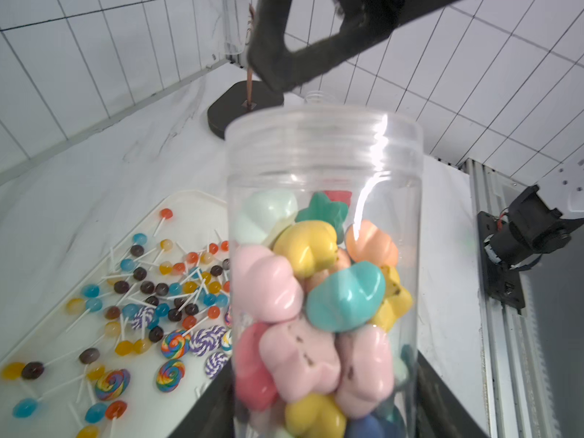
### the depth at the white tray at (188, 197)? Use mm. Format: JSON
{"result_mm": 405}

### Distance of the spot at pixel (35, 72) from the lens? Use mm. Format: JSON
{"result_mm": 391}

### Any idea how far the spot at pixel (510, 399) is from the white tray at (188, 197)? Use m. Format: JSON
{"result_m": 0.530}

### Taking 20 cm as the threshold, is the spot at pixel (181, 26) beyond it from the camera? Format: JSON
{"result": true}

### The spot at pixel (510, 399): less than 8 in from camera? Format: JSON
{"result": false}

